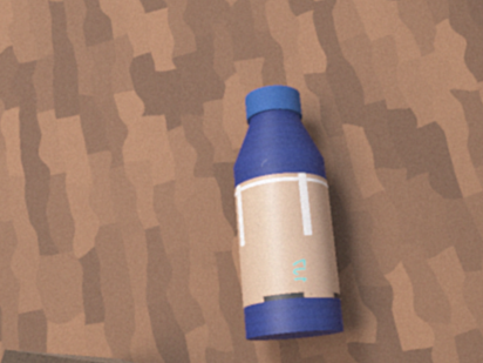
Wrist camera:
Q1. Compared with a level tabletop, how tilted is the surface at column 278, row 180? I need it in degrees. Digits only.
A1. 4

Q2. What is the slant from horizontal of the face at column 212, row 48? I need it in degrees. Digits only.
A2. 0

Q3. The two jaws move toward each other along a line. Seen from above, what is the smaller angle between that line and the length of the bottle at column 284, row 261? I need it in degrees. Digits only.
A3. 87

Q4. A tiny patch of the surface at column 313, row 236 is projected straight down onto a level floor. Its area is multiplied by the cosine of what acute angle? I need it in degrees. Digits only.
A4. 40

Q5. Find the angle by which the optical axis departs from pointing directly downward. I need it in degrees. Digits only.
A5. 19

